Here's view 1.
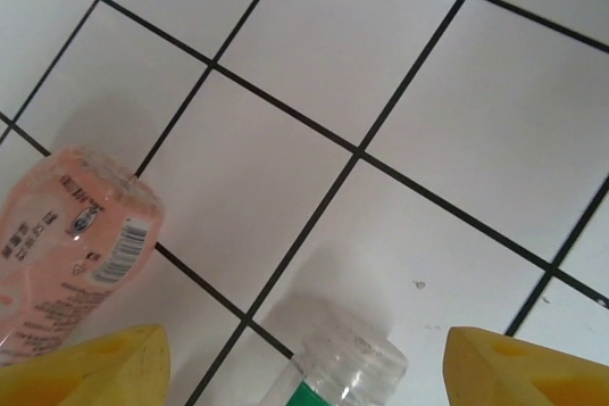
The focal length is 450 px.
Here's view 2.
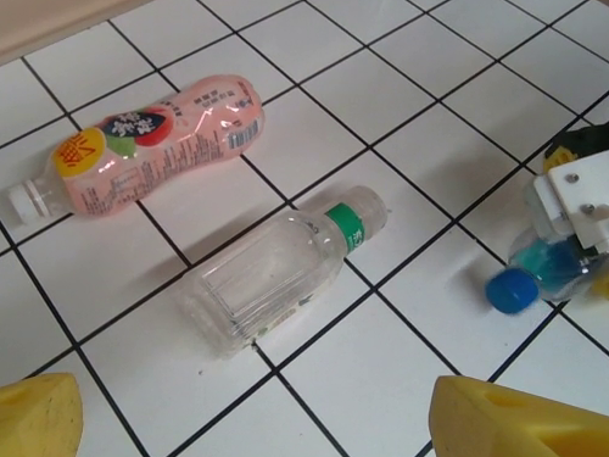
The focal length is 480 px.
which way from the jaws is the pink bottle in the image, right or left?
left
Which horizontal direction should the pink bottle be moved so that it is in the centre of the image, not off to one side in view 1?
right
